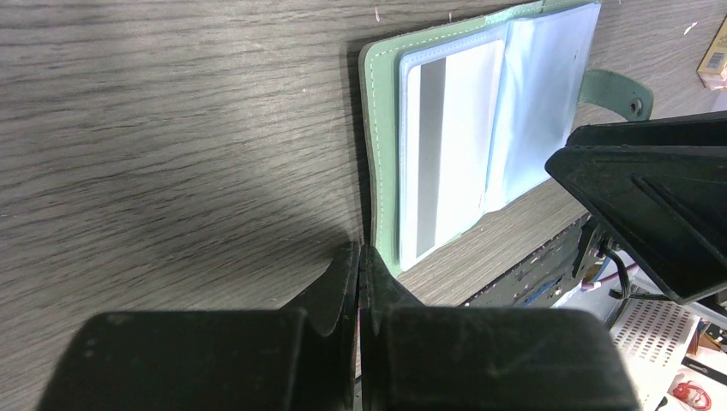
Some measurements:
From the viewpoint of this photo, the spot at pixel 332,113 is 0.119m away.
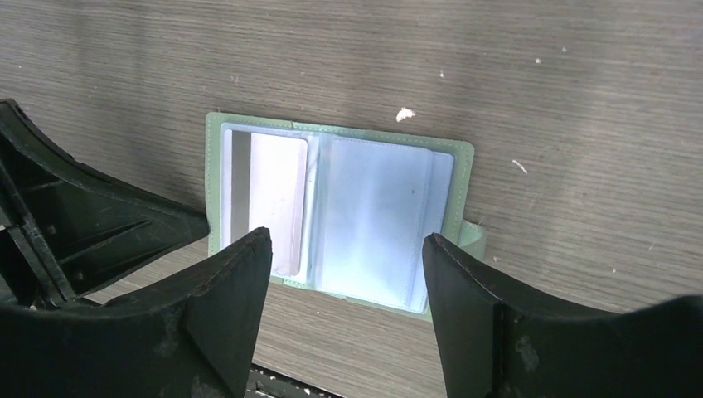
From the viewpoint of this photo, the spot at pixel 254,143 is 0.220m away.
